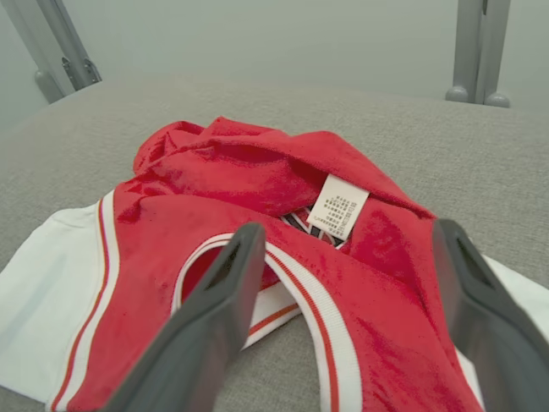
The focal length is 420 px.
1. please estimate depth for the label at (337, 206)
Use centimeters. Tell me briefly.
The distance from the camera to the label at (337, 206) is 24.6 centimeters.
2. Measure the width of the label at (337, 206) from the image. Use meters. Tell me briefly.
The label at (337, 206) is approximately 0.026 meters in width.
